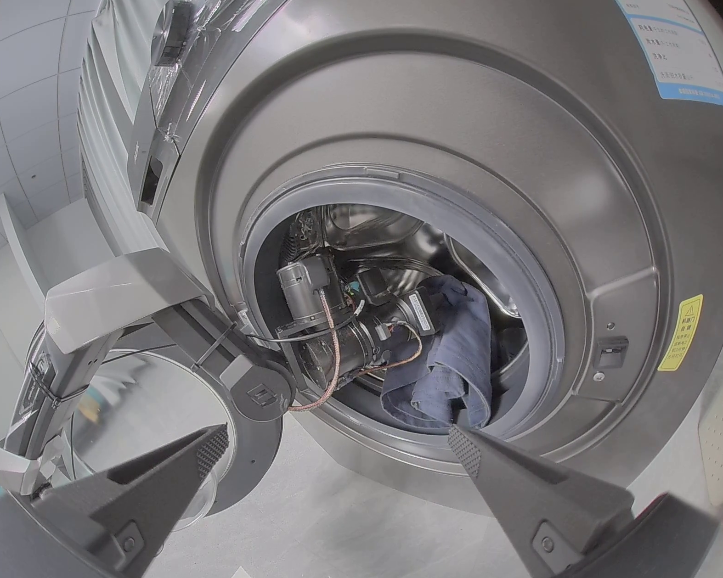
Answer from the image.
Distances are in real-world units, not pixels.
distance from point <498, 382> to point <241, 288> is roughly 0.33 m
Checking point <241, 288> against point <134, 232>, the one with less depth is point <241, 288>.
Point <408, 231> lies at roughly 0.44 m from the camera.
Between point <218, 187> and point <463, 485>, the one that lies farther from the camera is point <463, 485>.
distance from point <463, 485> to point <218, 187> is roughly 0.50 m
